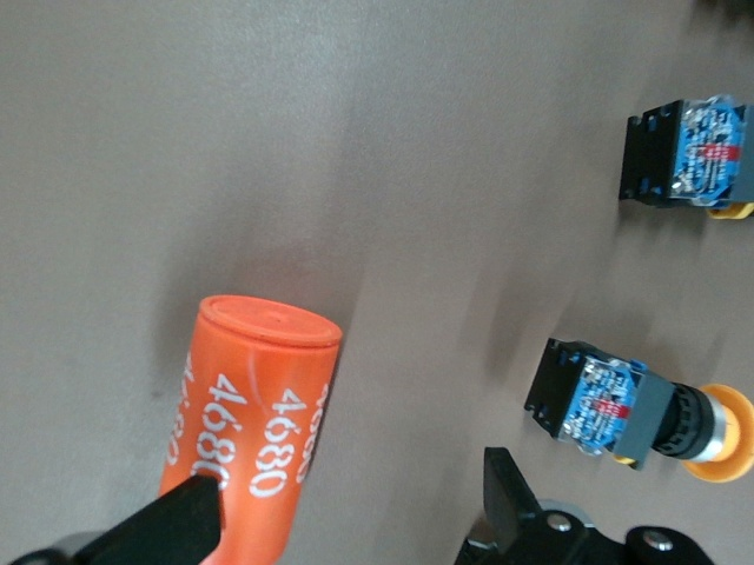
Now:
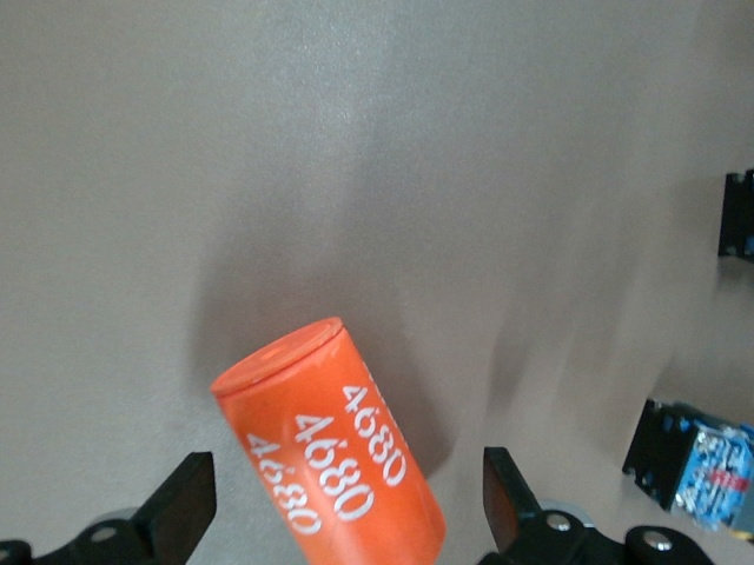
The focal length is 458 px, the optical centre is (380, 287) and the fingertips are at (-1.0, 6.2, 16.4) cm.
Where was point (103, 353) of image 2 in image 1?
out of view
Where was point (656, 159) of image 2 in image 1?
[562, 99]
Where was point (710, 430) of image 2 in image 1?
[598, 361]
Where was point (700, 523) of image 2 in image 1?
[585, 448]
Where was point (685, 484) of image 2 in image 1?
[572, 412]
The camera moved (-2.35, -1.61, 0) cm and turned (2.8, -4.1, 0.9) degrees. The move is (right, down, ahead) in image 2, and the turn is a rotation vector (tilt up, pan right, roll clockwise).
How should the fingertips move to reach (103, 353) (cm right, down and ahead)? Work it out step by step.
In image 1: out of view, so can't triangulate
Depth ≈ 16.5 cm
Right of the camera = (x − centre x) × depth / focal length = (103 − 380) × 16.5 / 458 = -10.0 cm
Down from the camera = (y − centre y) × depth / focal length = (353 − 287) × 16.5 / 458 = 2.4 cm
From the fingertips = (right, down, depth) − fingertips = (-10.0, 2.4, 16.5) − (-1.0, 6.2, 16.4) = (-9.0, -3.8, 0.1) cm
Between the fingers? no
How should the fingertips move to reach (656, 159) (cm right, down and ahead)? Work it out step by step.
In image 1: (562, 99)
Lens distortion: small
With the camera's turn undone = (562, 99) rotated by (-2.8, 4.1, -0.9) degrees = (594, 116)
Parallax in x = 594 − 656 = -62 px
Pixels from centre = 594 − 380 = 214 px
Depth = (focal length × move right − pixels from centre × move ahead) / parallax = (458 × (-2.35) − 214 × 0) / (-62) = (-1076.3 − 0) / (-62) = -1076.3 / (-62) = 17.4 cm
Right of the camera = (x − centre x) × depth / focal length = (656 − 380) × 17.4 / 458 = 10.5 cm
Down from the camera = (y − centre y) × depth / focal length = (159 − 287) × 17.4 / 458 = -4.9 cm
From the fingertips = (right, down, depth) − fingertips = (10.5, -4.9, 17.4) − (-1.0, 6.2, 16.4) = (11.5, -11.1, 1.0) cm
Between the fingers? no
